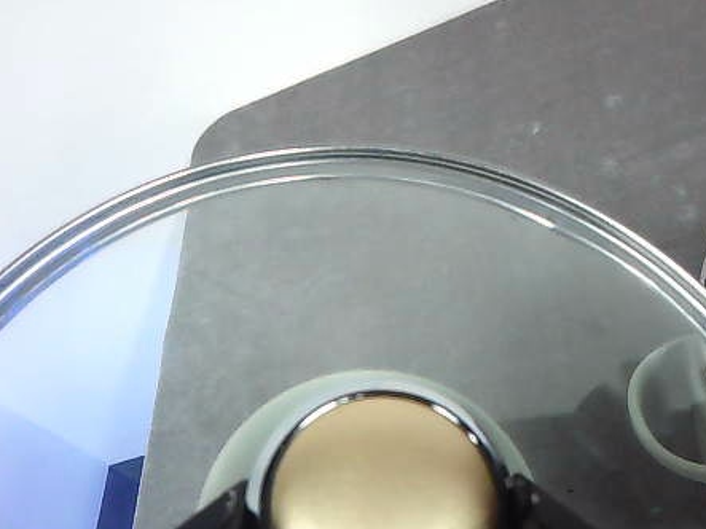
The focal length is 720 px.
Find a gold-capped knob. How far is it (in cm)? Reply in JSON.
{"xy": [386, 497], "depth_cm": 11.4}
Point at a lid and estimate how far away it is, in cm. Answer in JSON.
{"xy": [134, 365], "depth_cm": 103.0}
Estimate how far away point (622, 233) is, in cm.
17.0
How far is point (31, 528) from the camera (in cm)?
107.3
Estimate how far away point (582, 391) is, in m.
0.488
